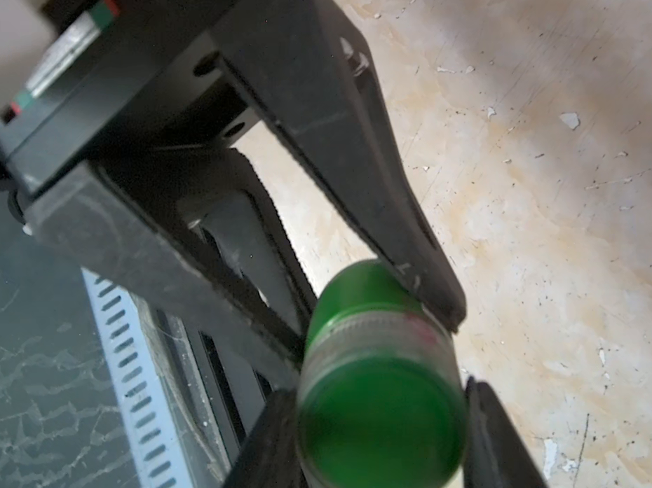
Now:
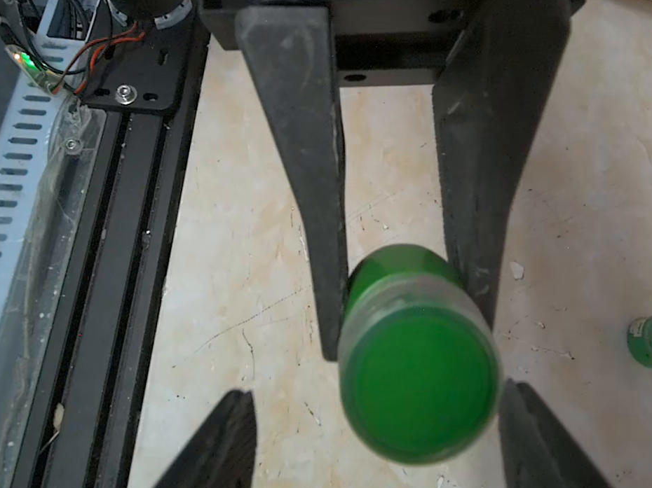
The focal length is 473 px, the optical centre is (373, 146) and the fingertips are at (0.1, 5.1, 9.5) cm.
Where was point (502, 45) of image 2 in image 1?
[253, 62]
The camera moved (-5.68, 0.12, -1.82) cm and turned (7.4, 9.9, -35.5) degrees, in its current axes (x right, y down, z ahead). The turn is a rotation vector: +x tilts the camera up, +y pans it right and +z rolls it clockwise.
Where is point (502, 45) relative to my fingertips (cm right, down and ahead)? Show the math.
Same point in image 1: (253, 62)
Lens distortion: small
Corrected for the turn = (253, 62) rotated by (-7.4, -9.9, 35.5) degrees = (227, 38)
Disparity in x = 227 - 502 = -275 px
Pixels from centre = 227 - 373 = -146 px
Depth = (focal length × move right - pixels from centre × move ahead) / disparity = (473 × (-5.68) - (-146) × (-1.82)) / (-275) = (-2686.64 - 265.72) / (-275) = -2952.36 / (-275) = 10.7 cm
Right of the camera = (x - centre x) × depth / focal length = (502 - 373) × 10.7 / 473 = 2.9 cm
Down from the camera = (y - centre y) × depth / focal length = (45 - 146) × 10.7 / 473 = -2.3 cm
From the fingertips = (right, down, depth) - fingertips = (2.9, -2.3, 10.7) - (0.1, 5.1, 9.5) = (2.8, -7.4, 1.2) cm
Would the fingertips close on that exact spot? no
